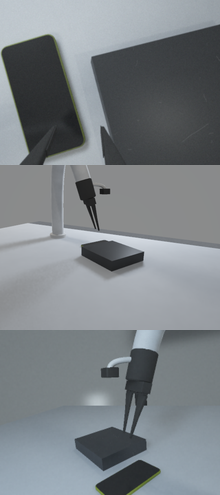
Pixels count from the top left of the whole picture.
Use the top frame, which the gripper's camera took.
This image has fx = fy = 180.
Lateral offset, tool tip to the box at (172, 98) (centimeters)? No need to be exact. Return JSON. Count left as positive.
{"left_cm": -11}

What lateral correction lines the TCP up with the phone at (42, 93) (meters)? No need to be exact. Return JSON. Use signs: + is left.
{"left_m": 0.05}

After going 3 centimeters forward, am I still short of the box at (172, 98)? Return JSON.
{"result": true}

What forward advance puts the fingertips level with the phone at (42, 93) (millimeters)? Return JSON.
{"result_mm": 89}

